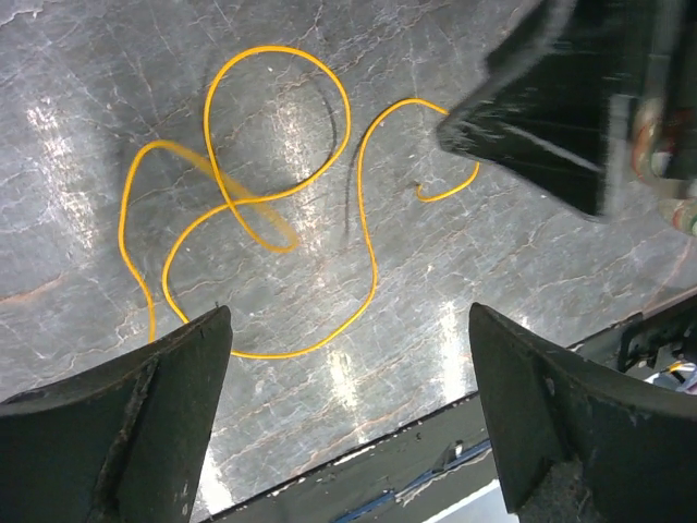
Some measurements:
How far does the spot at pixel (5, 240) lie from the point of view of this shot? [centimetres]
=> about 17.4 cm
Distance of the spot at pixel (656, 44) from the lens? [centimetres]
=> about 9.6 cm
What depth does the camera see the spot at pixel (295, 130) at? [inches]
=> about 8.1 in
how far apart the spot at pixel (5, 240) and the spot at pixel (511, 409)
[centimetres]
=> about 20.0 cm
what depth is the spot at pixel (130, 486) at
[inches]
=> about 3.3 in
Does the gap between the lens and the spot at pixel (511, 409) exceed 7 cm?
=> yep
